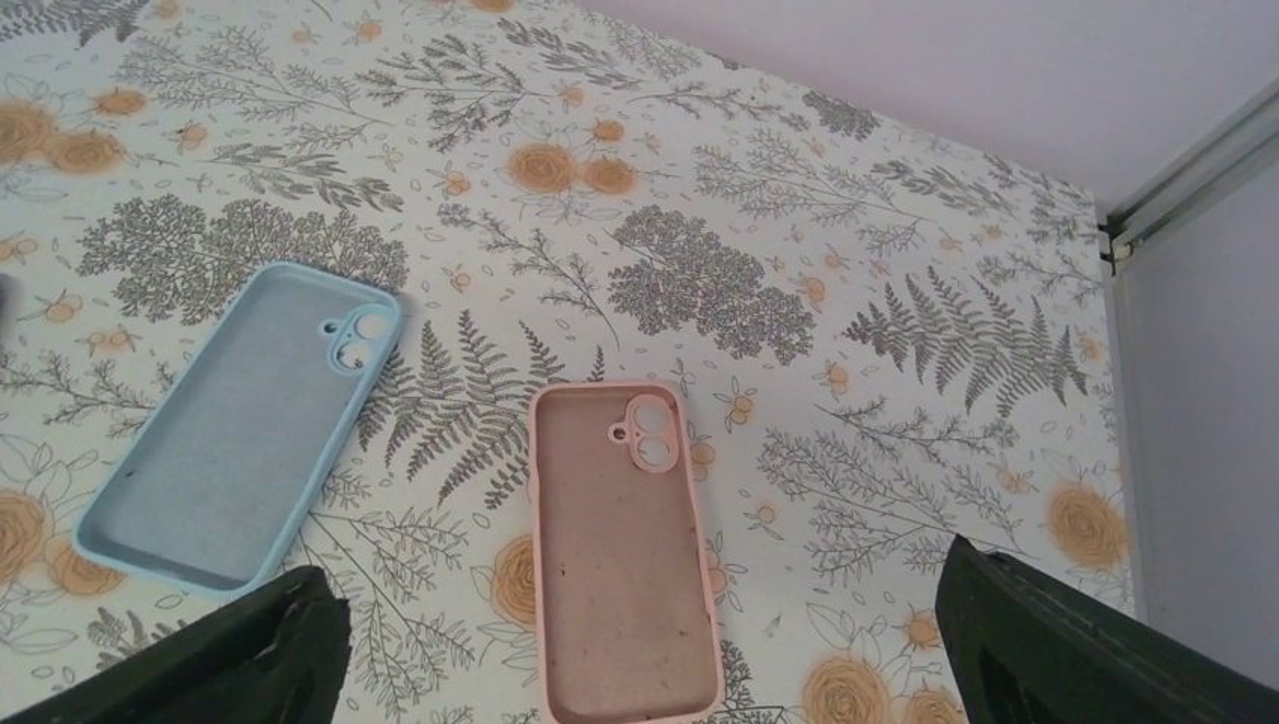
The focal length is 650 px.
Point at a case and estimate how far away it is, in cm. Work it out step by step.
Pixel: (205, 493)
Edges: (159, 578), (323, 274)
Apparent size = sqrt((323 - 159)^2 + (578 - 274)^2) = 345 px
True size: about 15.3 cm
Depth = focal length * true size / apparent size = 650 * 15.3 / 345 = 28.8 cm
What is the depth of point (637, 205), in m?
0.389
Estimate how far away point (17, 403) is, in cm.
27.6
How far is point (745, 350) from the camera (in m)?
0.356
